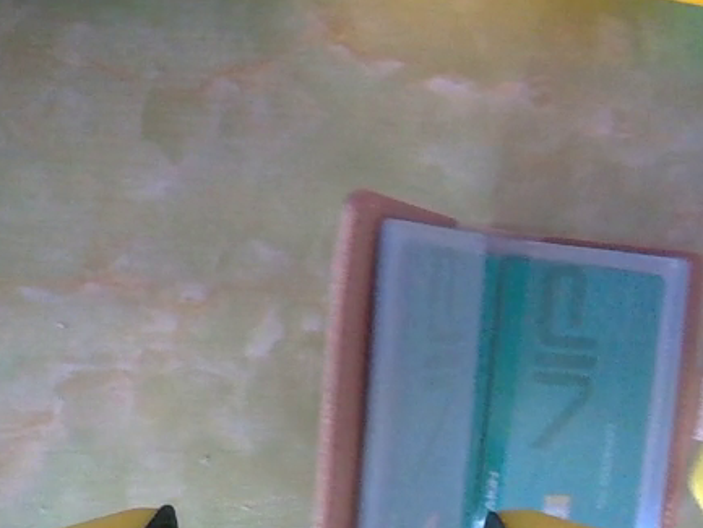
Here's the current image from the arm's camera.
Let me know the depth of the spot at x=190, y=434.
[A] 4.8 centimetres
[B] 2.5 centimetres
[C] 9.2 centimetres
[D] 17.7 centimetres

[D]

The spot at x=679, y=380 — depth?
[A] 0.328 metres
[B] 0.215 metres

[B]

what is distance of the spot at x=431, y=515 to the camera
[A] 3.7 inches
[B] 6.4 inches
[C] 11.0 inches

[B]

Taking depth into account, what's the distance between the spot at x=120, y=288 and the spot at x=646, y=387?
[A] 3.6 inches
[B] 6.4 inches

[B]

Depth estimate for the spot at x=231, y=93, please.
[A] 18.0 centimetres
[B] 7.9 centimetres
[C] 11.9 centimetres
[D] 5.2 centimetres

[A]

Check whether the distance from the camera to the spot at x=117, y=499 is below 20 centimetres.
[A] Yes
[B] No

[A]

